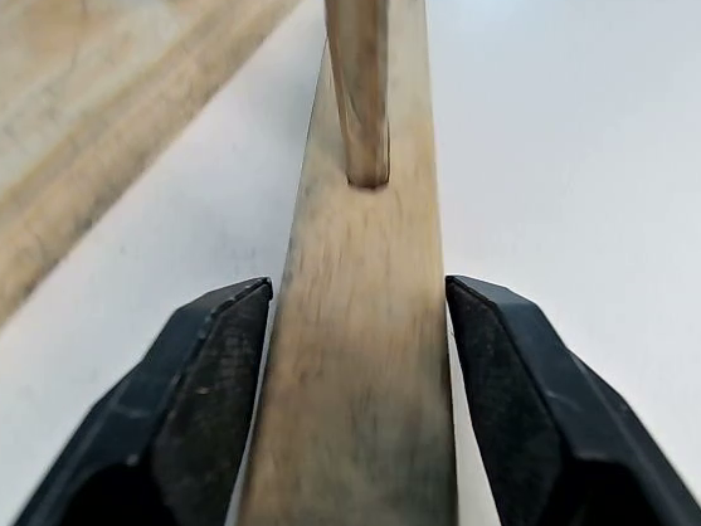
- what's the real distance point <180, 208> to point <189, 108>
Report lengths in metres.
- Looks like 0.050 m.
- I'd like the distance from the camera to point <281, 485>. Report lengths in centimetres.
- 6.9 cm or so.
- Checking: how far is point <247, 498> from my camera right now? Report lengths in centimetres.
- That's 7.0 cm.
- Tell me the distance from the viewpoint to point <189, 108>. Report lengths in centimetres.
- 15.4 cm or so.
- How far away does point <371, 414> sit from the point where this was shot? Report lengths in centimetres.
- Maybe 7.4 cm.
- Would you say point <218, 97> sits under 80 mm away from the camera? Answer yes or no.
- No.
